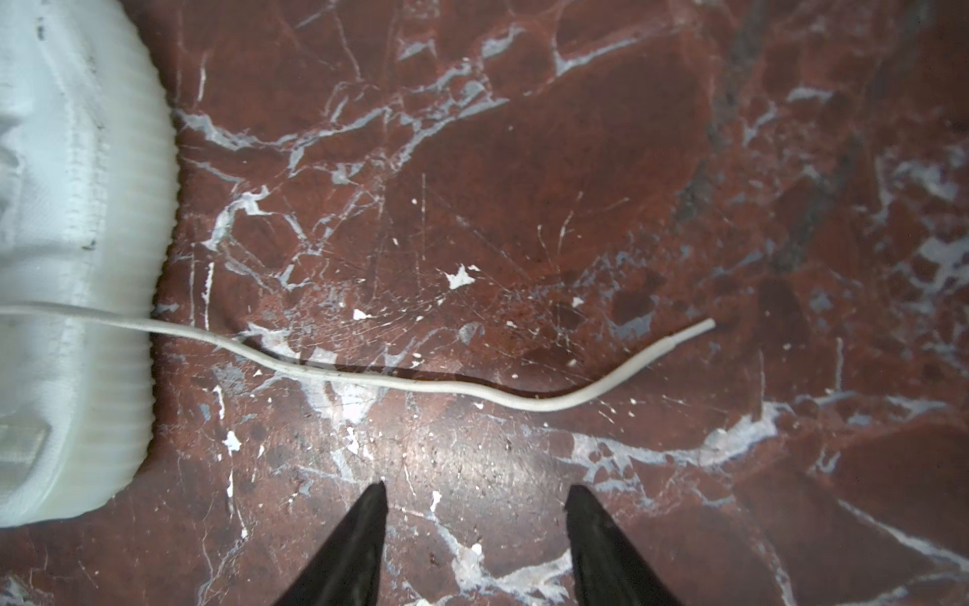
The left/right displacement of the off-white sneaker relative to the tool tip is 15.6 cm left.
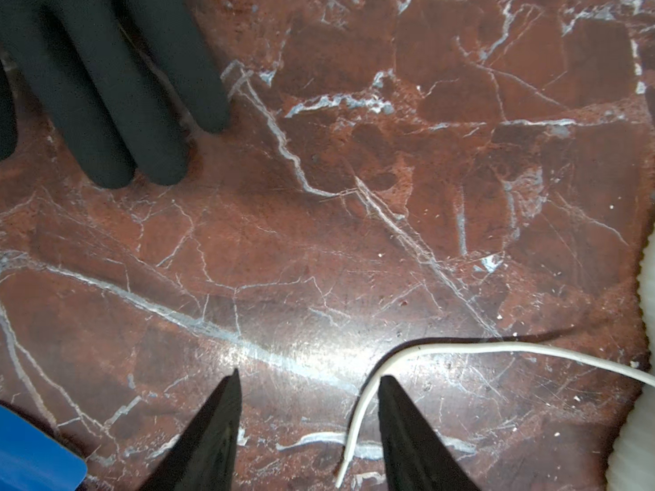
The left/right displacement of the black glove relative to the tool tip is 9.8 cm left.
